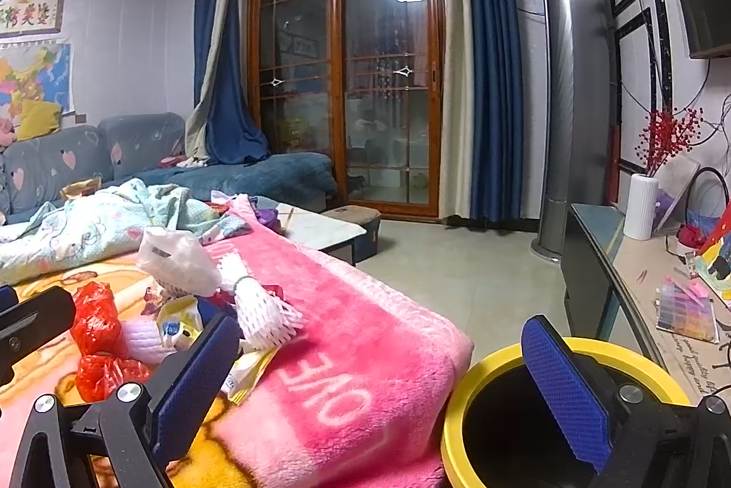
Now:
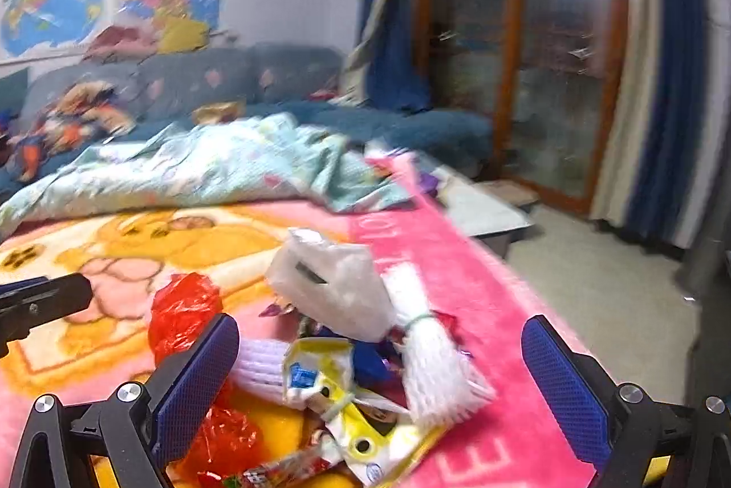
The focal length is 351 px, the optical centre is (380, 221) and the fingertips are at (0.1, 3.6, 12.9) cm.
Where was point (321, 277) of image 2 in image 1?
[166, 252]
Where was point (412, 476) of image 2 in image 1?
[261, 384]
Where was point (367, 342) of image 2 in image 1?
[205, 296]
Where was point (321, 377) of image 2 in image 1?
[181, 325]
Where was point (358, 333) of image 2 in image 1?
[198, 290]
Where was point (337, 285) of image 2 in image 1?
[177, 257]
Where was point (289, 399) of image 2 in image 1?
[164, 344]
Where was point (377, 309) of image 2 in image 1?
[206, 271]
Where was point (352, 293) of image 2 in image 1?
[188, 261]
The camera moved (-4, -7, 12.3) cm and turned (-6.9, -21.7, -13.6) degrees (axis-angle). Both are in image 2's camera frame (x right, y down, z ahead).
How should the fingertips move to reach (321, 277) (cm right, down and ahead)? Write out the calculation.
In image 1: (166, 252)
Lens distortion: large, but it mostly cancels out here
Without the rotation = (166, 252) rotated by (6.9, 21.7, 13.6) degrees = (322, 178)
Shift in y = 178 - 277 = -99 px
Pixels from centre = 178 - 221 = -43 px
Depth = (focal length · move down - pixels from centre · move ahead) / shift = (351 · (-7) - (-43) · 12.3) / (-99) = (-2457 - (-528.9)) / (-99) = -1928.1 / (-99) = 19.5 cm
Right of the camera = (x - centre x) · depth / focal length = (321 - 380) · 19.5 / 351 = -3.3 cm
Down from the camera = (y - centre y) · depth / focal length = (277 - 221) · 19.5 / 351 = 3.1 cm
From the fingertips = (right, down, depth) - fingertips = (-3.3, 3.1, 19.5) - (0.1, 3.6, 12.9) = (-3.4, -0.5, 6.6) cm
Would closing now pinch that exact spot? no
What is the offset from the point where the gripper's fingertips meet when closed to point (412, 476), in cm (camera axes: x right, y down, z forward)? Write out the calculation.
In image 1: (261, 384)
Lens distortion: too large to triangulate
Depth ≈ 17.8 cm
Right of the camera ≈ 2.0 cm
Down from the camera ≈ 16.0 cm
From the fingertips = (right, down, depth) - fingertips = (2.0, 16.0, 17.8) - (0.1, 3.6, 12.9) = (1.9, 12.4, 4.9) cm
Would closing now pinch that exact spot? no
